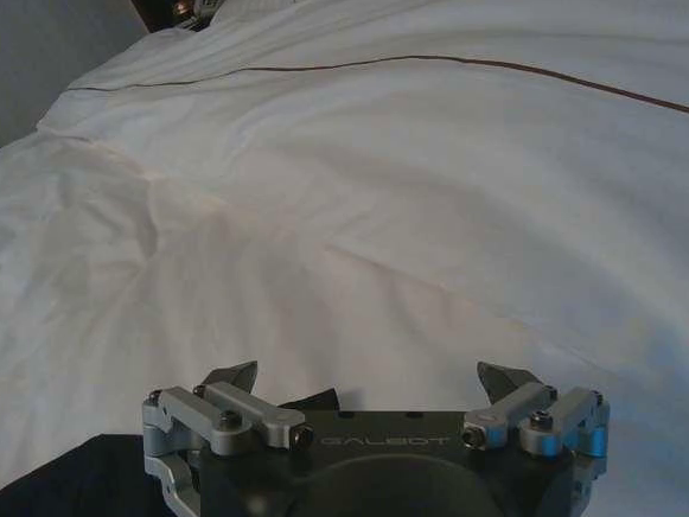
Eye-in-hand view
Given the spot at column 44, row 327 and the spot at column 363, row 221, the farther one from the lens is the spot at column 44, row 327.
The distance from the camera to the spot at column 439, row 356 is 28 cm.
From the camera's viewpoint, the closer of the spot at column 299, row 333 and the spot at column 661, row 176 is the spot at column 661, row 176.
